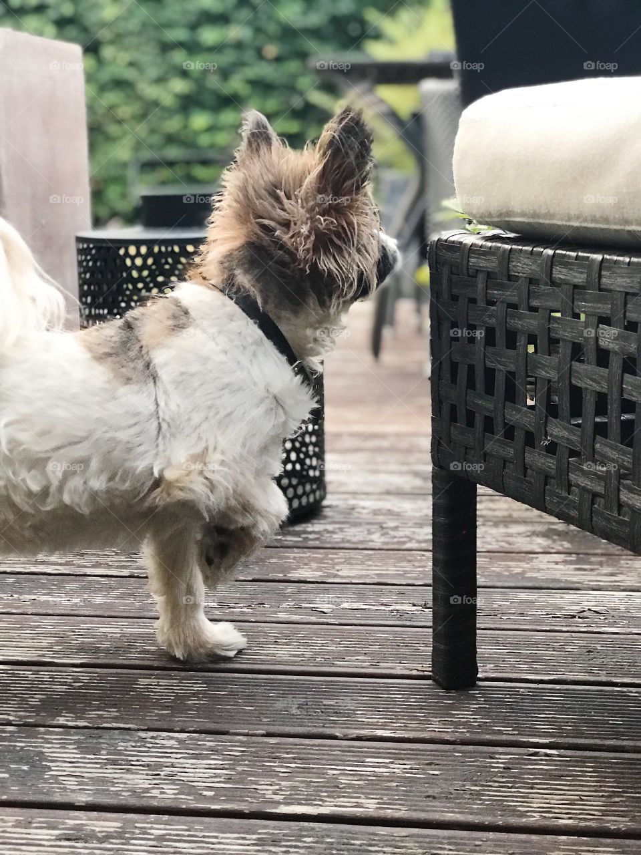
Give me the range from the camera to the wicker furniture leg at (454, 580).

1234 millimetres

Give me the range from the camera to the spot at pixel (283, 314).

1238 millimetres

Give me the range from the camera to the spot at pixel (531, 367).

1097 millimetres

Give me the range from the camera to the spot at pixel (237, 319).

1215 millimetres

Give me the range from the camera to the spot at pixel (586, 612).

1400 millimetres

